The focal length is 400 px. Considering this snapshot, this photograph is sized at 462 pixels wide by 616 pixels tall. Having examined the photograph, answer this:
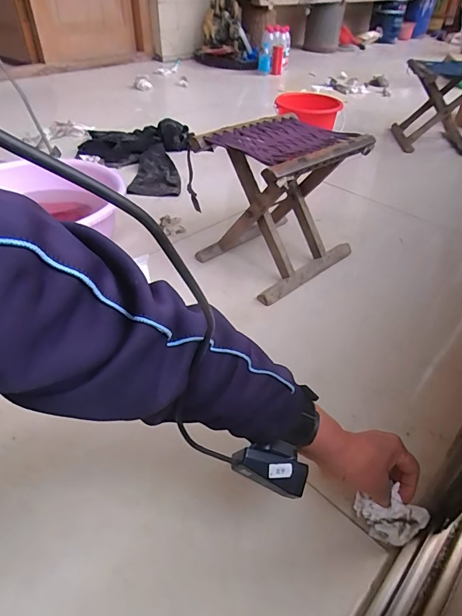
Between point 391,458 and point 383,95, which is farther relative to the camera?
point 383,95

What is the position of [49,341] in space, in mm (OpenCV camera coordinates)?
(-96, 18, 215)

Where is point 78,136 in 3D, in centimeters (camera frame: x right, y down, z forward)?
(-54.4, -61.5, 142.4)

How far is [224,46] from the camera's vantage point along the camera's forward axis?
2.474 meters

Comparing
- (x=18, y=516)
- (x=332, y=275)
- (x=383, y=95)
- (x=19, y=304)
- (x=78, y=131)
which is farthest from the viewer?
(x=383, y=95)

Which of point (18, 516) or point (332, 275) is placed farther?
point (332, 275)

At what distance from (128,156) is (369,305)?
0.909 metres

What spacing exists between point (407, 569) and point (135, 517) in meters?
0.306

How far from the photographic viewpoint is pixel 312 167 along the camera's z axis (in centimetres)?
65.0

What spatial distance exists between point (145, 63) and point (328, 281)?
234.9 cm

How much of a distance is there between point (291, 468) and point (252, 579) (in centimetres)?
14.9

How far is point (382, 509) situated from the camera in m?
0.449

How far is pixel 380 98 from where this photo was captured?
201.1 centimetres

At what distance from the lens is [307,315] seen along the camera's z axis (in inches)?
30.19

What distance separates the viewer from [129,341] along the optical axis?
0.242 m

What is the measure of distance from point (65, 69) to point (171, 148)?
1.440 m

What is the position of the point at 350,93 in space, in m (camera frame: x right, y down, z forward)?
(0.632, -1.130, 2.050)

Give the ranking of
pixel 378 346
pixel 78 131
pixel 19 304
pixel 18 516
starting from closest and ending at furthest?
pixel 19 304 → pixel 18 516 → pixel 378 346 → pixel 78 131

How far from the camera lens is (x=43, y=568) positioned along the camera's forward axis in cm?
43.0

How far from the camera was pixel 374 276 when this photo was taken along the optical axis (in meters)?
0.842

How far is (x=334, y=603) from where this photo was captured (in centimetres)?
41.4

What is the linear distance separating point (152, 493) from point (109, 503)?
0.049 m

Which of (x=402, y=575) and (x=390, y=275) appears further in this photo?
(x=390, y=275)
